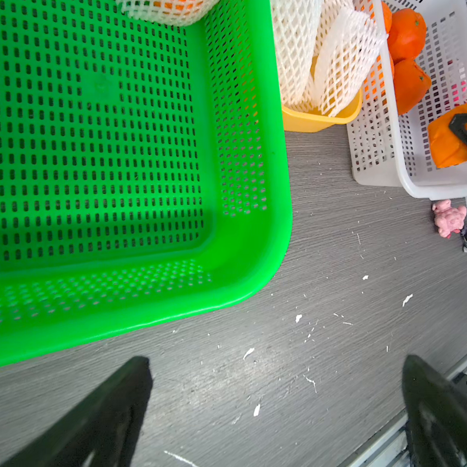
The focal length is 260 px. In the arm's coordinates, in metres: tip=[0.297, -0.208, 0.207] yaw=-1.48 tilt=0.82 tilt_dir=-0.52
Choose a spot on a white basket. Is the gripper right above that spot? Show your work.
White basket: at (391, 156)
Where the gripper would land: (168, 311)
Gap right in the picture ≈ 0.231 m
Gap up in the picture ≈ 0.164 m
Picture right, in the arm's axes = (cos(yaw), sin(yaw)) = (cos(-1.48), sin(-1.48)) = (0.091, -0.996)
Picture up, in the arm's axes = (-sin(yaw), cos(yaw)) = (0.996, 0.091)
Move = gap right × picture right + gap up × picture up = 0.231 × (0.091, -0.996) + 0.164 × (0.996, 0.091) = (0.184, -0.215) m
Target = tip + move = (0.297, -0.208) + (0.184, -0.215) = (0.481, -0.423) m
Length of the move = √(0.184² + (-0.215)²) = 0.283 m
Lined up (within 0.02 m)? 0.283 ≥ 0.02, so no
